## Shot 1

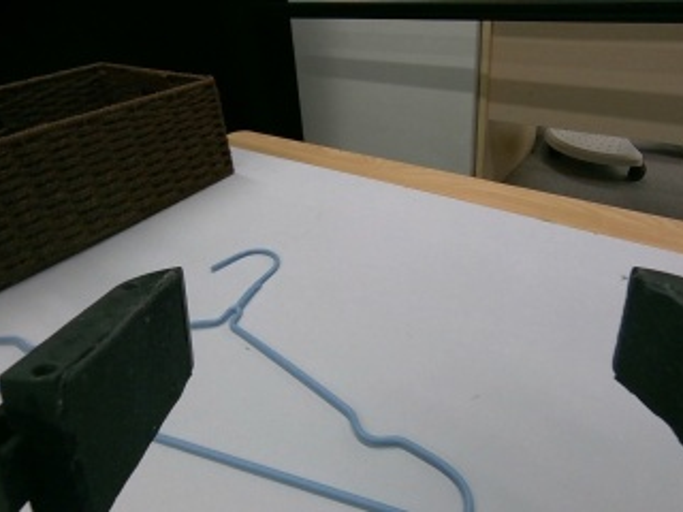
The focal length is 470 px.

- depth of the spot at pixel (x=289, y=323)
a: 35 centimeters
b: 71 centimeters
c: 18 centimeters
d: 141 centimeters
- a: 35 centimeters
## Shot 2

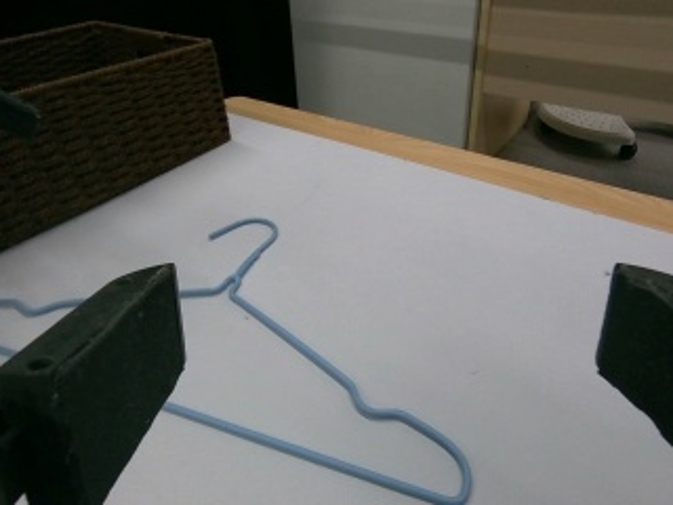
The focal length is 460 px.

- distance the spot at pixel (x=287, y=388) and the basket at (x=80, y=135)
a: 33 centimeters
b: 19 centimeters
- a: 33 centimeters
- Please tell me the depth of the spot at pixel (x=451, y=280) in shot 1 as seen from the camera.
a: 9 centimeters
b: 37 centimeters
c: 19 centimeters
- b: 37 centimeters
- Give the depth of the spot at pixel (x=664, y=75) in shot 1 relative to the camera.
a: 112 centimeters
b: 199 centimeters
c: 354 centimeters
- a: 112 centimeters
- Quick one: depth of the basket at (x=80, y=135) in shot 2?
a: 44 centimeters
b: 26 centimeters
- a: 44 centimeters
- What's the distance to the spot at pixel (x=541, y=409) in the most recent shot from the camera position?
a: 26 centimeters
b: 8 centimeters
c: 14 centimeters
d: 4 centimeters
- a: 26 centimeters
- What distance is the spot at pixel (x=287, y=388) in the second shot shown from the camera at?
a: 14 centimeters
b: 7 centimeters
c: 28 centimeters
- c: 28 centimeters
